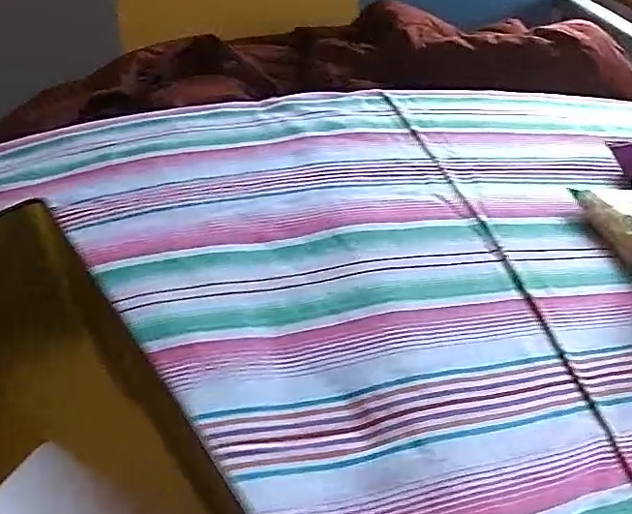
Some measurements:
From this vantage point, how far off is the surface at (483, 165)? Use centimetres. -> 39.4
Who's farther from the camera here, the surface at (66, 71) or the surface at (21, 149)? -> surface at (66, 71)
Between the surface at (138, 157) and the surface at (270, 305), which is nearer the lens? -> surface at (270, 305)
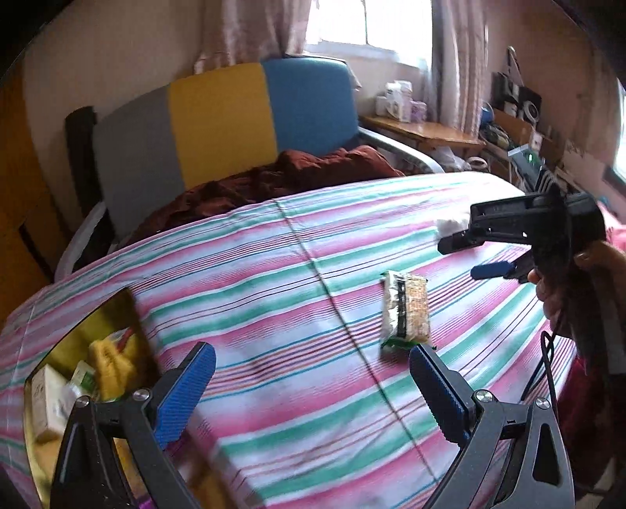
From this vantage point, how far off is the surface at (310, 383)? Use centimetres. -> 20.1
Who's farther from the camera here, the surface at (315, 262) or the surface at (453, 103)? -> surface at (453, 103)
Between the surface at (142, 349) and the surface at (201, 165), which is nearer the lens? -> surface at (142, 349)
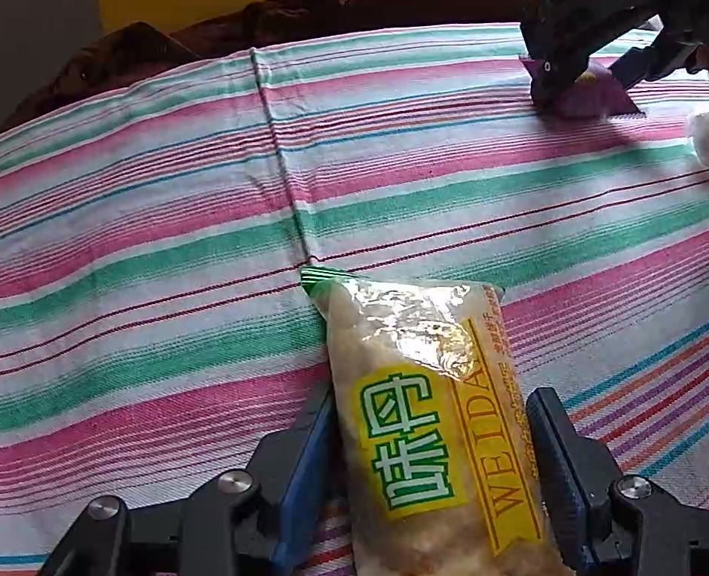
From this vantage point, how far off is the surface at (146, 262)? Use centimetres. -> 16.4
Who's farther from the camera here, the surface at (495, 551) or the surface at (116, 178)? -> surface at (116, 178)
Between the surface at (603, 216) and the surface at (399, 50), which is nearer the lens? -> surface at (603, 216)
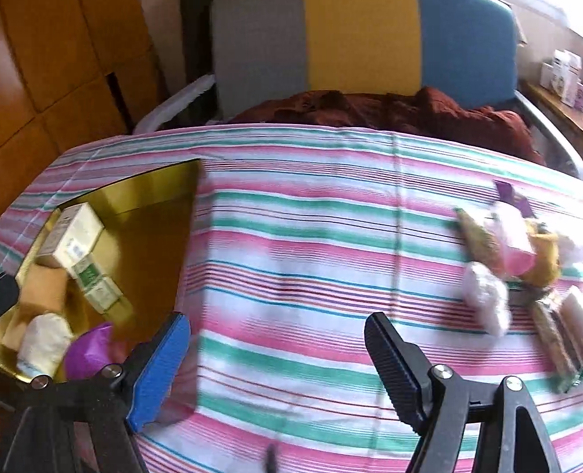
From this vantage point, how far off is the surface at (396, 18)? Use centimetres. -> 62.1
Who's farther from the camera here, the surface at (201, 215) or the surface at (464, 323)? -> surface at (201, 215)
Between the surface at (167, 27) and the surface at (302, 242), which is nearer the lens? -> surface at (302, 242)
